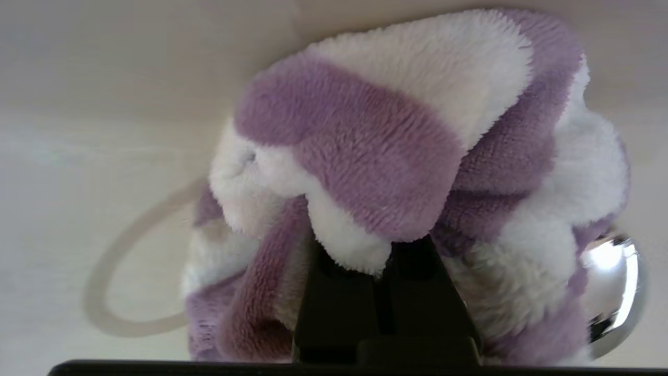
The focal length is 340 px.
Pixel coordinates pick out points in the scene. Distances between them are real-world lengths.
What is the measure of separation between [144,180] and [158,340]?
0.079 m

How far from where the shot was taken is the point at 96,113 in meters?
0.139

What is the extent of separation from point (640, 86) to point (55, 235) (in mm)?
260

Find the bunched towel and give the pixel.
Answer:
(397, 156)

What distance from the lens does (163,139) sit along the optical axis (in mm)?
144

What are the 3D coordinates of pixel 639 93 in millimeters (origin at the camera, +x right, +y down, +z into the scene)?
(131, -43, 144)

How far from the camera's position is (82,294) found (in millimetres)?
154

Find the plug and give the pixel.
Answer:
(616, 282)

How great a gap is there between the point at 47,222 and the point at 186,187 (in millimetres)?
62

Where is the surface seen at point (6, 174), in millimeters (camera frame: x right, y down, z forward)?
(-138, -8, 141)

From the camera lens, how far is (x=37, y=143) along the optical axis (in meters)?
0.142

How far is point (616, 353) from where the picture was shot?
0.173 metres

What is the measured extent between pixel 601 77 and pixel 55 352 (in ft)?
0.877

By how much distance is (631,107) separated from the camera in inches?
5.79

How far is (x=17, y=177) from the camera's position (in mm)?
142

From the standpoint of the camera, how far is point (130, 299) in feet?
0.521
